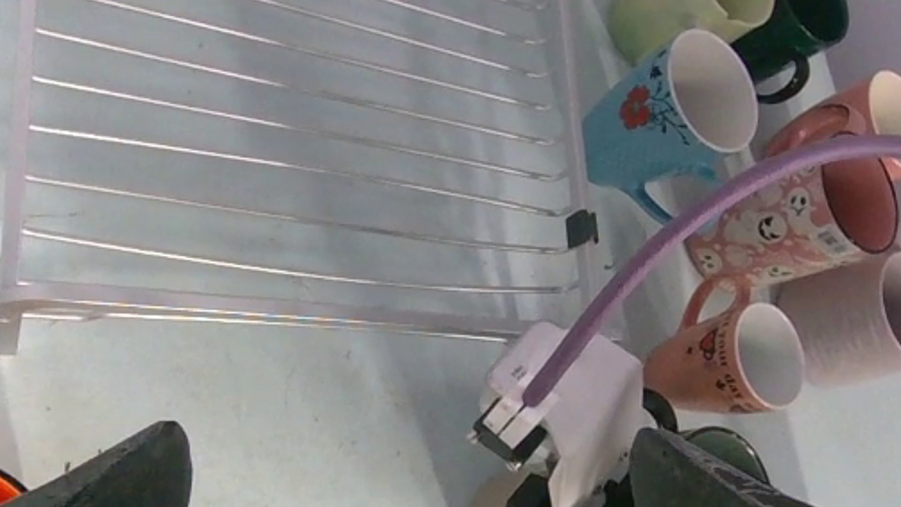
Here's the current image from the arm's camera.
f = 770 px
You're trying to reach the dish rack at (296, 156). Move left or right?
=> left
Can you tell me the distance from the gripper's fingers to the cup at (676, 119)? (Unit: cm)
=> roughly 38.8 cm
Along the gripper's forward direction, how far do the fingertips have left to the dish rack at (296, 156)? (Unit: cm)
=> roughly 29.0 cm
